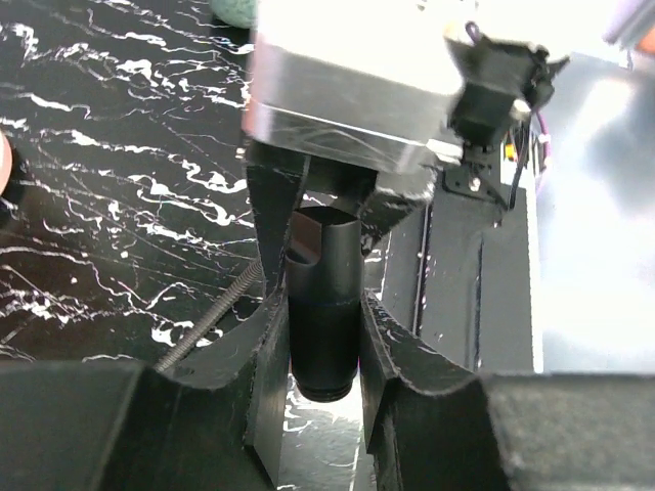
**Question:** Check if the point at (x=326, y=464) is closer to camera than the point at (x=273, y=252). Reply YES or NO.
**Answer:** NO

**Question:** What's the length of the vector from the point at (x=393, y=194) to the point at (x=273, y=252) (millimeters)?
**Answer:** 63 mm

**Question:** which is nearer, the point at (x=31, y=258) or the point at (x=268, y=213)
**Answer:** The point at (x=268, y=213)

